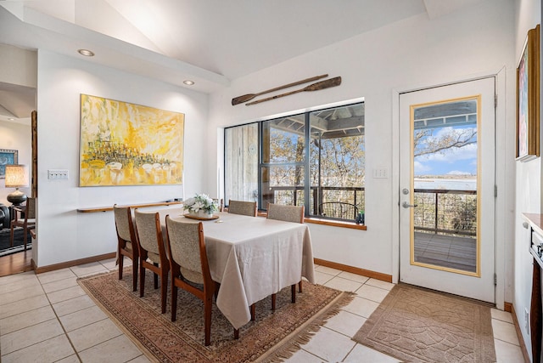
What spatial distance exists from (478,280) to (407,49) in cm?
239

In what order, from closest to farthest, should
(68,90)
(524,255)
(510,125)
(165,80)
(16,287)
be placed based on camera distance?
(524,255) < (510,125) < (16,287) < (68,90) < (165,80)

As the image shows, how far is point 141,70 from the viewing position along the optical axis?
12.9ft

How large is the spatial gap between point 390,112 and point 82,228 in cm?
416

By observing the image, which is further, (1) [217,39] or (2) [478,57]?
(1) [217,39]

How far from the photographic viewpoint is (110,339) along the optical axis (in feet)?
6.31

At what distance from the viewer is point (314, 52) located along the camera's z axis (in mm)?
3529

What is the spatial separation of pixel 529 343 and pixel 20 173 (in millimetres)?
7579

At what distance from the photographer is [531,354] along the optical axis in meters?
1.39

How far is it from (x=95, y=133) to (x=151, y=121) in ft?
2.75

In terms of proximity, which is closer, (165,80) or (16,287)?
(16,287)

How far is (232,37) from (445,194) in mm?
3367

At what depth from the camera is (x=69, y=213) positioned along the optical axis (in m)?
3.46

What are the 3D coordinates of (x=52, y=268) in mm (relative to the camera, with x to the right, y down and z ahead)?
(-2750, 1085, 3316)

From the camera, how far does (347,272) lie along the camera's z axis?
10.7 ft

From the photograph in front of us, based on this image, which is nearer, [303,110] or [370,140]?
[370,140]

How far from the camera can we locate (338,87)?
331 cm

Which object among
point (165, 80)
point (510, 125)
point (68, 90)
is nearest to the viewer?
point (510, 125)

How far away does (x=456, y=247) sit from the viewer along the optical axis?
2600 mm

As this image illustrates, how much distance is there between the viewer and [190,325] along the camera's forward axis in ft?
6.83

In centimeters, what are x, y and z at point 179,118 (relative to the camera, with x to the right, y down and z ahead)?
(-161, -110, 463)

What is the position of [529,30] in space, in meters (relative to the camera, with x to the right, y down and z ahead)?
(1.69, -0.99, 1.74)

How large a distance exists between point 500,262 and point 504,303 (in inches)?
13.8
